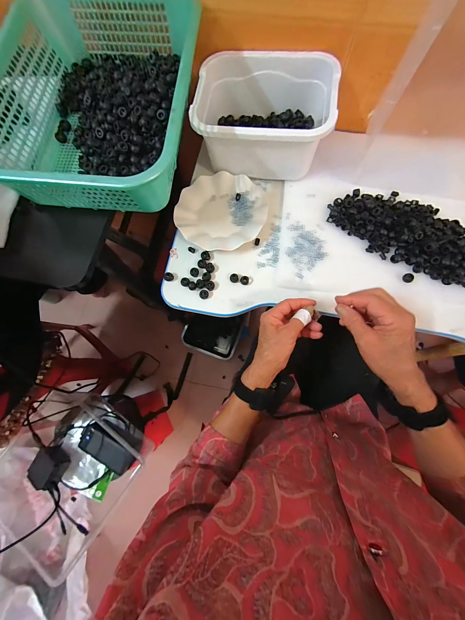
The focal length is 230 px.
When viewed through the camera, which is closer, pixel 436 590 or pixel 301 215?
pixel 436 590

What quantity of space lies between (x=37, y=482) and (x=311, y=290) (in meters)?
0.851

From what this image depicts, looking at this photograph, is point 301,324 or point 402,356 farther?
point 301,324

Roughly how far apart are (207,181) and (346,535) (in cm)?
58.4

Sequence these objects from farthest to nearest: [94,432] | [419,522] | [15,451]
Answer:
[15,451], [94,432], [419,522]

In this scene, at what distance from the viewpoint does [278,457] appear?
1.023 ft

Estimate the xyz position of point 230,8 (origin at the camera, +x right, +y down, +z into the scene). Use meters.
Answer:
(-0.004, -0.542, 0.408)

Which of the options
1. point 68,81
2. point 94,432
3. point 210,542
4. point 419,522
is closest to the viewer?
point 210,542

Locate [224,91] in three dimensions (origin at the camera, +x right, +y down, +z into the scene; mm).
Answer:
(-17, -457, 473)

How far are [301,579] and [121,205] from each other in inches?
18.32

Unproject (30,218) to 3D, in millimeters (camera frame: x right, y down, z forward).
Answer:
(-344, -156, 386)

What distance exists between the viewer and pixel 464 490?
0.270 m

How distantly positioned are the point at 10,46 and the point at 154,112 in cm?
23.2

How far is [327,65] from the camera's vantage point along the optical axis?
41.0 cm

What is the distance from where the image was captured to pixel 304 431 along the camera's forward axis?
1.189ft

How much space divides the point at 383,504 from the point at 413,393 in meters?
0.126

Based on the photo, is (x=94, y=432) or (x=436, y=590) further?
(x=94, y=432)

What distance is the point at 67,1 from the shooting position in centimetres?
38.5

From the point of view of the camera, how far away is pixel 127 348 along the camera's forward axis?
4.330ft

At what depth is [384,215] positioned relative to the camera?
44.1 cm

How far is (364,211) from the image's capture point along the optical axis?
44.3cm

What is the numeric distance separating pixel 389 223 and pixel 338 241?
0.095 metres

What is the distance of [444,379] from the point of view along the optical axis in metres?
0.843
